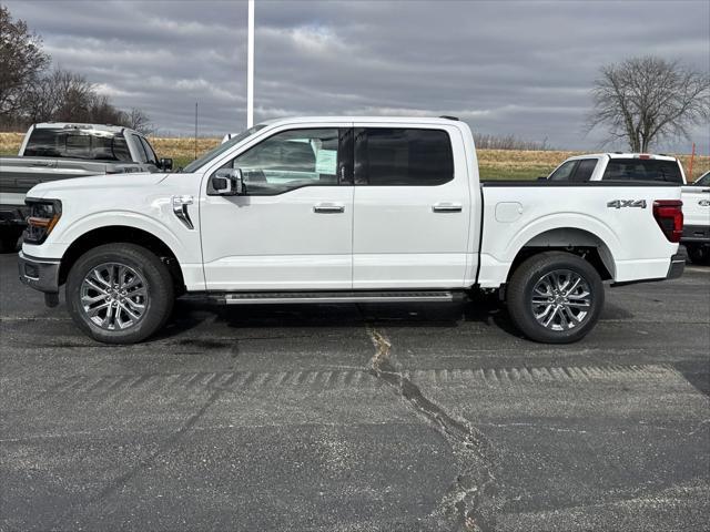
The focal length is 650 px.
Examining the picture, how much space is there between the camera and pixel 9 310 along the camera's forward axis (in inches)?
279

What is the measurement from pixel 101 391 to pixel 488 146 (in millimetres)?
56605

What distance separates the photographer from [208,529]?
298cm

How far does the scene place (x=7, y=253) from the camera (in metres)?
11.1

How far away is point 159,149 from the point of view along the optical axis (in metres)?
48.0

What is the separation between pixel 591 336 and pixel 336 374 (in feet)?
9.29

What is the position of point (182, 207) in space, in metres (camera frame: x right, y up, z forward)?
(-1.48, 0.50, 5.54)

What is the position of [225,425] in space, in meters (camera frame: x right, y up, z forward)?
(-0.82, -1.02, 4.12)

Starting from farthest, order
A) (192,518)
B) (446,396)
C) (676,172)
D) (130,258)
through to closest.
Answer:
(676,172), (130,258), (446,396), (192,518)

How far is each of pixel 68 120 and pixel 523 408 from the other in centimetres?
6219

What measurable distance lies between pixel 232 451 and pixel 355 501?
89 centimetres

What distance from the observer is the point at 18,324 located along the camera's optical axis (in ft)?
21.4

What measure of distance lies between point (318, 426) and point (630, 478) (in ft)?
6.04

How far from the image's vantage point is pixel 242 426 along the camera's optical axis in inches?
162

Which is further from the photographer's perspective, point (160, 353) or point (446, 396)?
point (160, 353)

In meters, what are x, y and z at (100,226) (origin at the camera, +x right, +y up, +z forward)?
(-2.19, 0.34, 5.55)

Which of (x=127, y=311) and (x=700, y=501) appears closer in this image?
(x=700, y=501)

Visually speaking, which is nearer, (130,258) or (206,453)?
(206,453)

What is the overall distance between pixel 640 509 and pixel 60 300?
264 inches

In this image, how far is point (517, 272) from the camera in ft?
19.9

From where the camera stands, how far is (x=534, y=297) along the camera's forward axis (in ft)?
19.8

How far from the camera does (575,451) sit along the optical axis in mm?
3824

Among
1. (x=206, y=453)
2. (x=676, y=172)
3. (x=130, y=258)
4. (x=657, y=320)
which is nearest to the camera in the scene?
(x=206, y=453)
